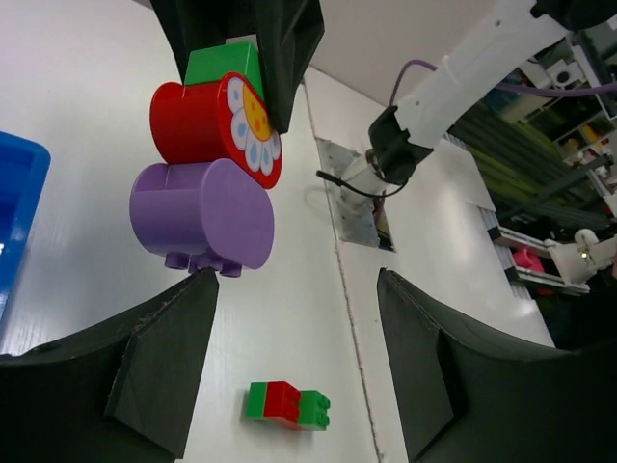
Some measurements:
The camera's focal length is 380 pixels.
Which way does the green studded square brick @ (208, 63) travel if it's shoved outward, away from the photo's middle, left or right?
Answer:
Left.
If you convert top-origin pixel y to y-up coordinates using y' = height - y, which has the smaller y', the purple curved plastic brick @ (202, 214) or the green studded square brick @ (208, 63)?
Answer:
The purple curved plastic brick.
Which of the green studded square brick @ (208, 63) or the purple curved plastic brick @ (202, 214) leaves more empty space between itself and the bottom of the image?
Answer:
The green studded square brick.
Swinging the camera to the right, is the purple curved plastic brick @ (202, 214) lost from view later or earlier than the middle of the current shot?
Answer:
Earlier.
